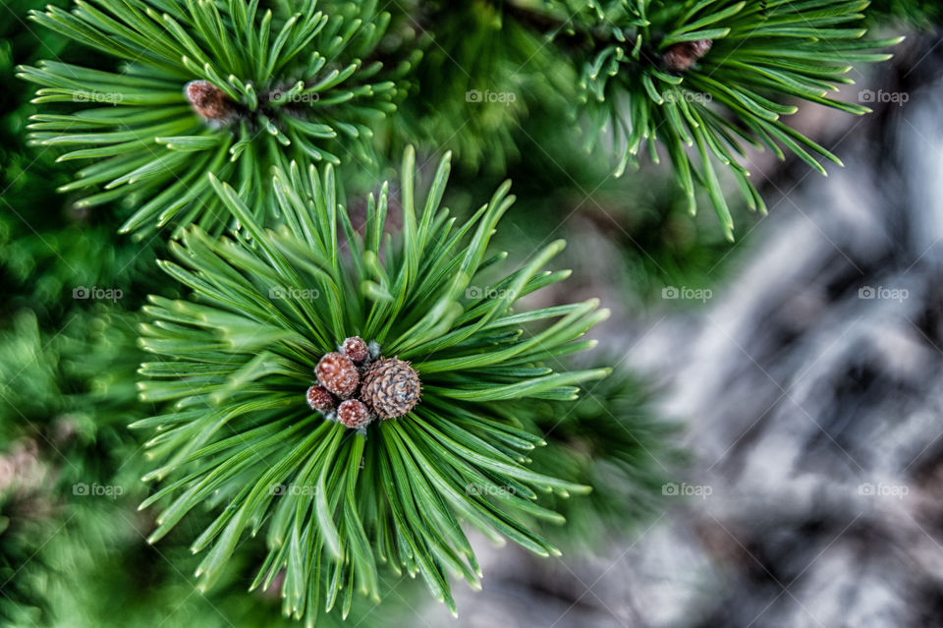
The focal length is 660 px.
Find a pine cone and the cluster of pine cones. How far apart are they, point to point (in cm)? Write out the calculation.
Pine cone: at (390, 387), depth ≈ 10.9 cm
Cluster of pine cones: at (362, 385), depth ≈ 11.6 cm
Difference in the image plane ≈ 0.6 cm
Depth difference = 11.6 − 10.9 = 0.7 cm
Straight-line distance = √(difference in the image plane² + depth difference²) = √(0.6² + 0.7²) = 0.9 cm
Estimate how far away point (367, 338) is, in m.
0.120
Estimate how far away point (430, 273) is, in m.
0.115
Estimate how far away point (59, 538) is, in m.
0.137
